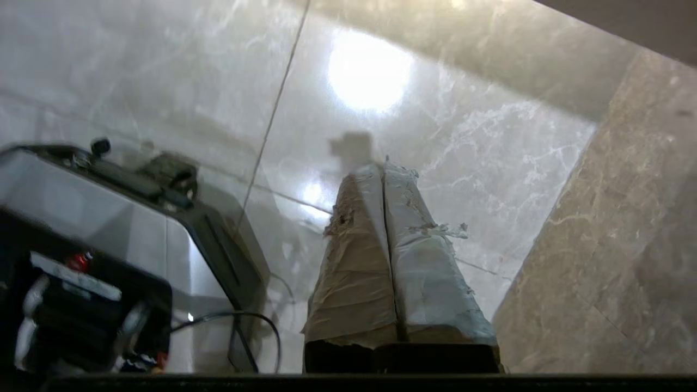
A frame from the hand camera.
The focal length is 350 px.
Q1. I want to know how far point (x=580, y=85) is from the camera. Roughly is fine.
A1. ~626 mm

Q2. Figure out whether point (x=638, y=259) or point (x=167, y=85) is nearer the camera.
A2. point (x=638, y=259)

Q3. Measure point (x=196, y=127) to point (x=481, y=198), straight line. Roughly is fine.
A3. ~560 mm

